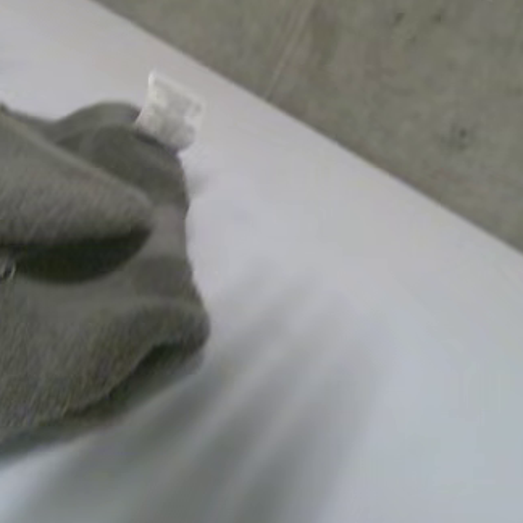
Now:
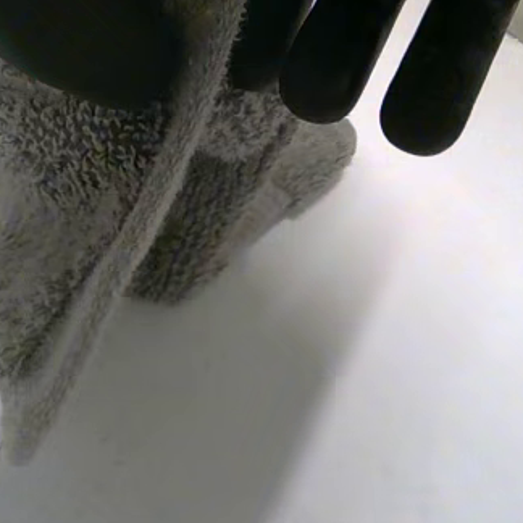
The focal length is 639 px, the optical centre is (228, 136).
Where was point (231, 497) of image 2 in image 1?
out of view
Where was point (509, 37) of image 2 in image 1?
[485, 234]
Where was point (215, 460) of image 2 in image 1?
out of view
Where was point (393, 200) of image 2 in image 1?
[383, 435]
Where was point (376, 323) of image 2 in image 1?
out of view
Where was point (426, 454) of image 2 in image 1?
out of view
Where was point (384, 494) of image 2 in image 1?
out of view
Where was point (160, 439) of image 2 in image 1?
out of view
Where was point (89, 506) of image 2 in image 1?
out of view
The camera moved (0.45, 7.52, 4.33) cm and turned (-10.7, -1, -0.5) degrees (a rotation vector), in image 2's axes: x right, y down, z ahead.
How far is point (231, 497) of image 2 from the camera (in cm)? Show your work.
Same point in image 1: out of view, so can't triangulate
Estimated depth ≈ 24.9 cm
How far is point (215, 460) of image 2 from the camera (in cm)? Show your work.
Same point in image 1: out of view, so can't triangulate
Estimated depth ≈ 25.7 cm
